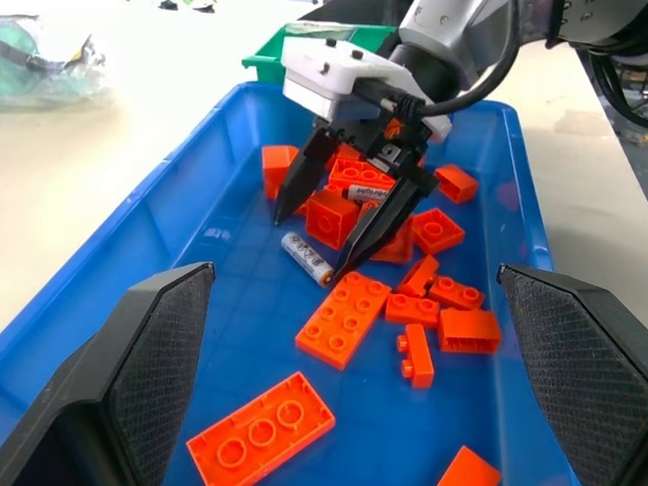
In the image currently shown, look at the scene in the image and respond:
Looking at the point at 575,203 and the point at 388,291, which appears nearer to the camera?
the point at 388,291

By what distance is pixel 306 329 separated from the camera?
8.71 inches

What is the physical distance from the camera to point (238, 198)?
321mm

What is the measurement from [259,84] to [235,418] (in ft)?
0.881

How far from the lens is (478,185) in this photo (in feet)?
1.071

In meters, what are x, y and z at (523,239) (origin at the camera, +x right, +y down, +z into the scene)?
(0.103, -0.002, 0.216)

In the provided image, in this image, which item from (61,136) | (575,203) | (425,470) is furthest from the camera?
(61,136)

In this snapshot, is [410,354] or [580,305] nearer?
[580,305]

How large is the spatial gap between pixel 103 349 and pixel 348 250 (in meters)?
0.189

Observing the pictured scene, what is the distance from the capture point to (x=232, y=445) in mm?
179

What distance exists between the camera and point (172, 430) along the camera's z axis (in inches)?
2.91

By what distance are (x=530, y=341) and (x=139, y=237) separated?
20.8 centimetres

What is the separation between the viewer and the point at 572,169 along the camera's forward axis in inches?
14.56

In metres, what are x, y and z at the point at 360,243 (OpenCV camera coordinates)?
(0.021, 0.000, 0.243)

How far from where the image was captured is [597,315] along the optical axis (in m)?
0.071

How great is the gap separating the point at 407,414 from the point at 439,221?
13.8 cm

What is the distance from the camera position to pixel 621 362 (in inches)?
2.46

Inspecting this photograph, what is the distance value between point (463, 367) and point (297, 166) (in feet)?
0.527

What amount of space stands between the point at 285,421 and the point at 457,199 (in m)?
0.206

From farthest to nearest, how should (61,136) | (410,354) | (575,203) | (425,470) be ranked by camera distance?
(61,136)
(575,203)
(410,354)
(425,470)

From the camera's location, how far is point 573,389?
2.89 inches

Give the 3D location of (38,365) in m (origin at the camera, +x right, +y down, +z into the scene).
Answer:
(-0.124, 0.053, 0.176)

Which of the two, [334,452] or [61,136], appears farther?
[61,136]
